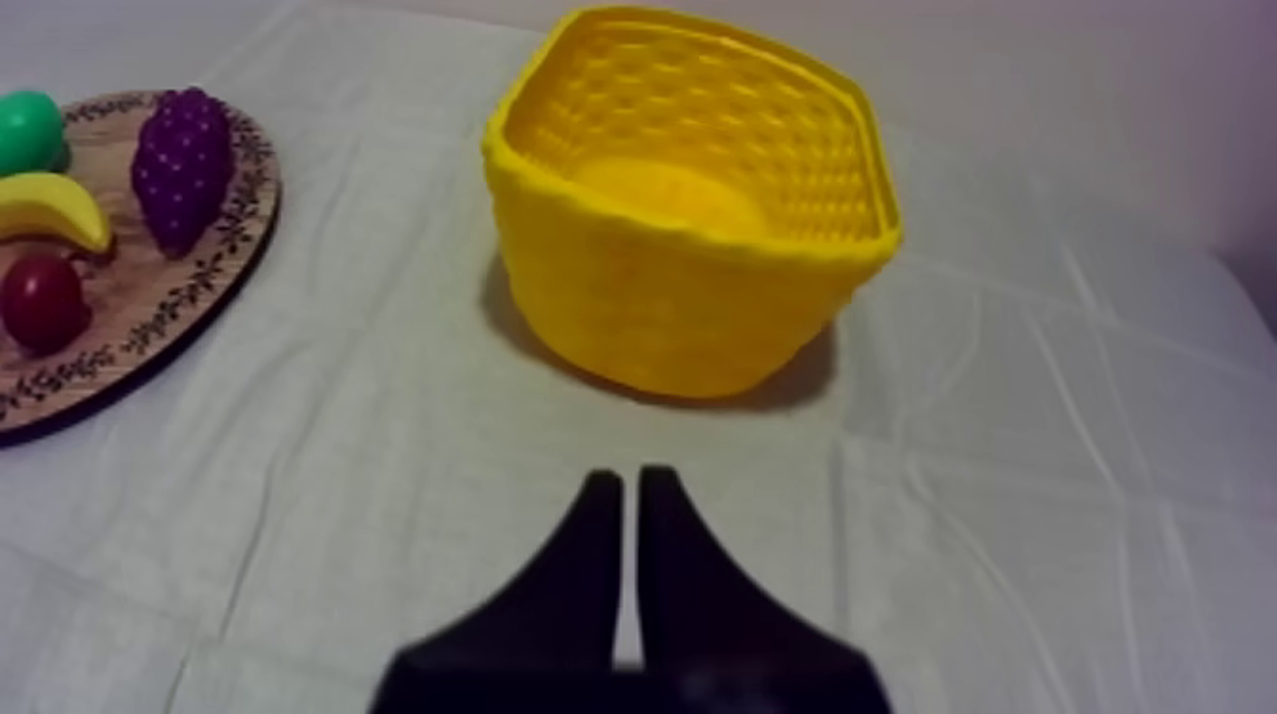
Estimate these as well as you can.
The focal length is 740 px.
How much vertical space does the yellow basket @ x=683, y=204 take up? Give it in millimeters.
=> 104 millimeters
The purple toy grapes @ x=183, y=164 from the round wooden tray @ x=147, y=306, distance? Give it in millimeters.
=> 80 millimeters
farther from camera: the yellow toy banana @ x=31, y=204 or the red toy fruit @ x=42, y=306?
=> The yellow toy banana
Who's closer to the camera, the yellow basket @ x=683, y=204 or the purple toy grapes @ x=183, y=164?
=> The purple toy grapes
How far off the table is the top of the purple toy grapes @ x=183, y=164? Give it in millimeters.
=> 53 millimeters
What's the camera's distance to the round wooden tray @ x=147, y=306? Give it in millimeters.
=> 303 millimeters
